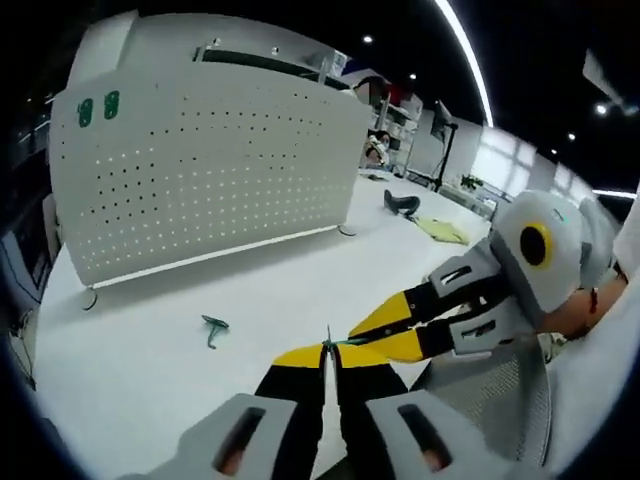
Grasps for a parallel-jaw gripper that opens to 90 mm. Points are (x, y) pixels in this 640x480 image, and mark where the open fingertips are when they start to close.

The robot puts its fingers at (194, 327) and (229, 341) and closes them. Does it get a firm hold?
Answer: No

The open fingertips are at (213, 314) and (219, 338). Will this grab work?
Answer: Yes

